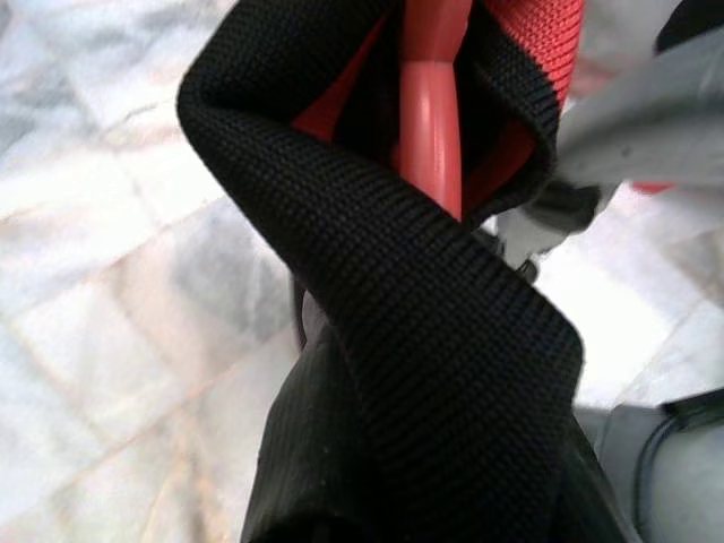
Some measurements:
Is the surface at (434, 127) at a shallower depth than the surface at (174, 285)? yes
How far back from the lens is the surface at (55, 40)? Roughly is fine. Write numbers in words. eighty centimetres
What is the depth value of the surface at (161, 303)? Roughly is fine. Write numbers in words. seventy-five centimetres
